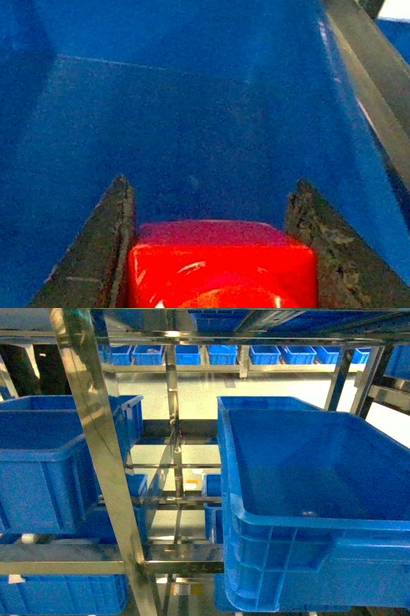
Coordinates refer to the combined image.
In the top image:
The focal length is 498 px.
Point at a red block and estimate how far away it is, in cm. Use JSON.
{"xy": [224, 300], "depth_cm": 6.8}
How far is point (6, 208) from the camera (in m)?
0.424
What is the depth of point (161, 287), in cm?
7.5
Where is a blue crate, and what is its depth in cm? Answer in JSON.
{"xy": [71, 146], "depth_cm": 49.2}
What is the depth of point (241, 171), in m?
0.486
